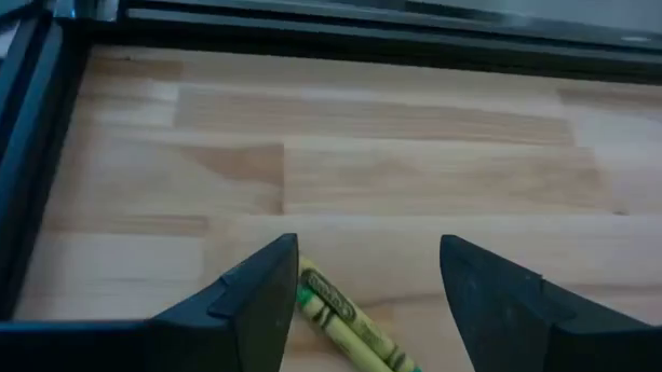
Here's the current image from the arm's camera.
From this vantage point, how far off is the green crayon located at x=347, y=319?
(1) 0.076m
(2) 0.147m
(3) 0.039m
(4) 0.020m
(2)
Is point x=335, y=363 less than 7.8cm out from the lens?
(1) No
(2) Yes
(1)
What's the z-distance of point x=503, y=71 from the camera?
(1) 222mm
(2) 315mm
(1)
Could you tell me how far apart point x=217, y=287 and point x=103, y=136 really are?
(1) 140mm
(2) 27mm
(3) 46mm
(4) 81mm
(1)
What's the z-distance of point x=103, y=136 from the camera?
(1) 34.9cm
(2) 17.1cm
(2)
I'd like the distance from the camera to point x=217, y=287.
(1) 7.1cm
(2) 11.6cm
(1)
